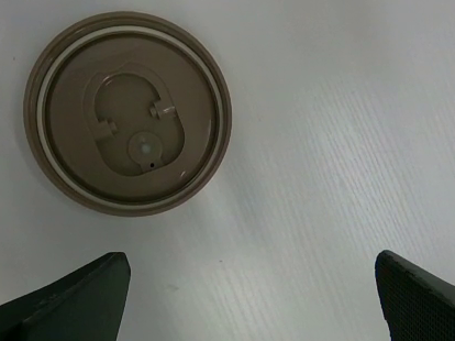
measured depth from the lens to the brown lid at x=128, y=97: 25.0 cm
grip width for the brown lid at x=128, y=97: 11.6 cm
